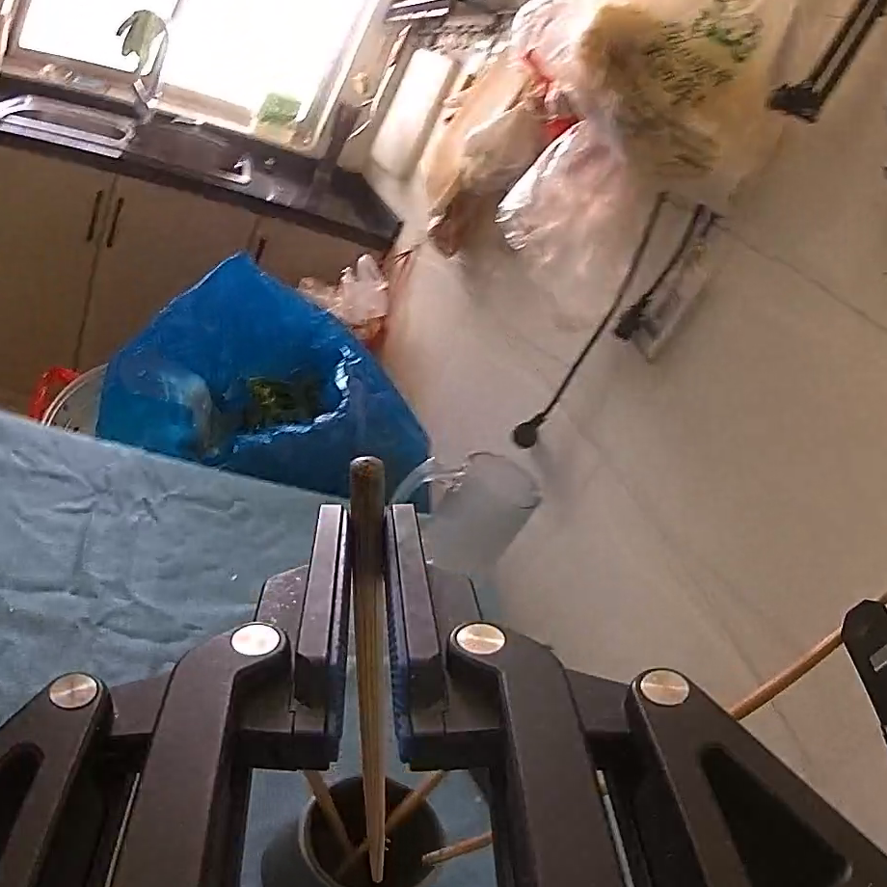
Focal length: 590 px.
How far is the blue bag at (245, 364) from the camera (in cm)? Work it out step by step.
Physical span ≈ 40.6 cm
Edge pixels: (133, 337), (409, 405)
Span in the image = sqrt((409 - 133)^2 + (405 - 337)^2) = 284 px
Depth = focal length * physical span / span in the image = 590 * 40.6 / 284 = 84.3 cm
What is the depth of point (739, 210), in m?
0.53
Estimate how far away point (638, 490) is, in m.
0.60
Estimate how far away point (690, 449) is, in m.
0.55
